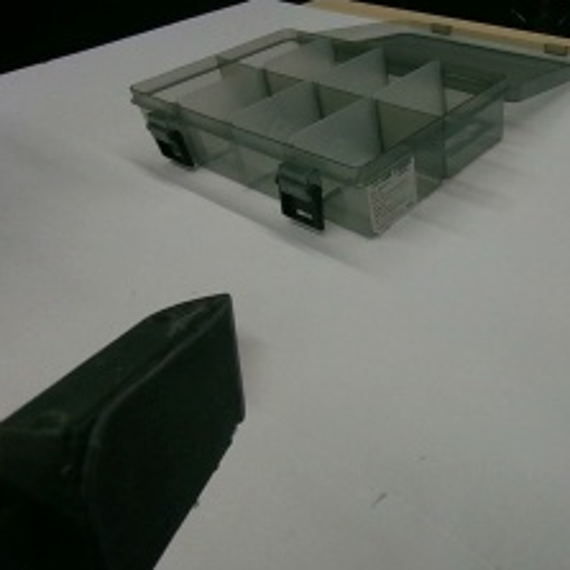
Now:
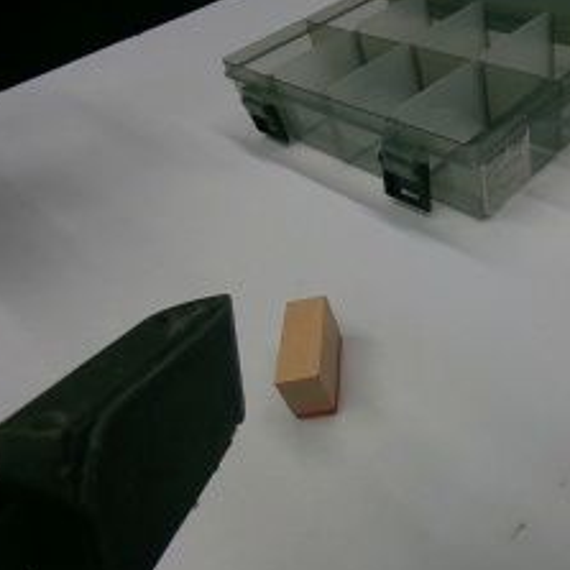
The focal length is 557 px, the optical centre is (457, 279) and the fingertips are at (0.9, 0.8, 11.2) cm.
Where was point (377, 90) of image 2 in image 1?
[279, 121]
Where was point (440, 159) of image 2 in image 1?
[336, 184]
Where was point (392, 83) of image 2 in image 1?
[294, 114]
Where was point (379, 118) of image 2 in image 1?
[276, 144]
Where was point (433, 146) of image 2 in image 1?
[325, 169]
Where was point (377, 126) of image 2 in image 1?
[274, 151]
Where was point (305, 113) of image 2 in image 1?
[209, 140]
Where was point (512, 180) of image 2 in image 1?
[399, 203]
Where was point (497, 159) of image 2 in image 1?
[382, 182]
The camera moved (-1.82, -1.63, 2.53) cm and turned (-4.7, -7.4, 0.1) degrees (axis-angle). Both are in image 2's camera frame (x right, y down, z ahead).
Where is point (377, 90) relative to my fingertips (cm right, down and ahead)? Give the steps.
Match in image 1: (279, 121)
Lens distortion: small
Corrected for the turn = (279, 121) rotated by (4.7, 7.4, -0.1) degrees = (352, 77)
Disparity in x = 352 - 377 = -25 px
Pixels from centre = 352 - 457 = -105 px
Depth = (focal length · move right - pixels from centre · move ahead) / disparity = (557 · (-1.82) - (-105) · 2.53) / (-25) = (-1013.74 - (-265.65)) / (-25) = -748.09 / (-25) = 29.9 cm
Right of the camera = (x - centre x) · depth / focal length = (377 - 457) · 29.9 / 557 = -4.3 cm
Down from the camera = (y - centre y) · depth / focal length = (90 - 279) · 29.9 / 557 = -10.1 cm
From the fingertips = (right, down, depth) - fingertips = (-4.3, -10.1, 29.9) - (0.9, 0.8, 11.2) = (-5.2, -10.9, 18.7) cm
Would closing now pinch that exact spot? no
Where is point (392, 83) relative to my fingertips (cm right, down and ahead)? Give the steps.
Match in image 1: (294, 114)
Lens distortion: small
Corrected for the turn = (294, 114) rotated by (4.7, 7.4, -0.1) degrees = (366, 69)
Disparity in x = 366 - 392 = -26 px
Pixels from centre = 366 - 457 = -91 px
Depth = (focal length · move right - pixels from centre · move ahead) / disparity = (557 · (-1.82) - (-91) · 2.53) / (-26) = (-1013.74 - (-230.23)) / (-26) = -783.51 / (-26) = 30.1 cm
Right of the camera = (x - centre x) · depth / focal length = (392 - 457) · 30.1 / 557 = -3.5 cm
Down from the camera = (y - centre y) · depth / focal length = (83 - 279) · 30.1 / 557 = -10.6 cm
From the fingertips = (right, down, depth) - fingertips = (-3.5, -10.6, 30.1) - (0.9, 0.8, 11.2) = (-4.4, -11.4, 18.9) cm
Would closing now pinch that exact spot? no
